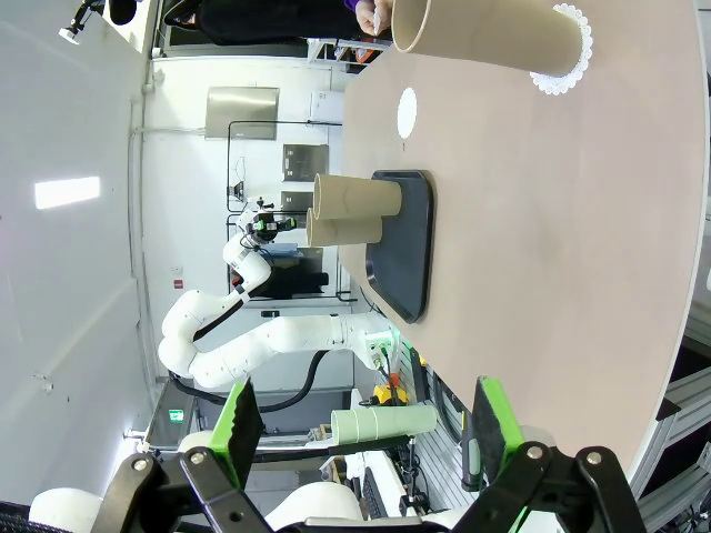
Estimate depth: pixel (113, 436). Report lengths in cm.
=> 313.7
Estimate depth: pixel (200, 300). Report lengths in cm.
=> 120.4
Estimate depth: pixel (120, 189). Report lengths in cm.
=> 353.1
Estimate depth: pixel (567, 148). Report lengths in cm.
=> 32.6
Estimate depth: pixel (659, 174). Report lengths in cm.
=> 22.9
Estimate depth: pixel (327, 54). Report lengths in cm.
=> 337.7
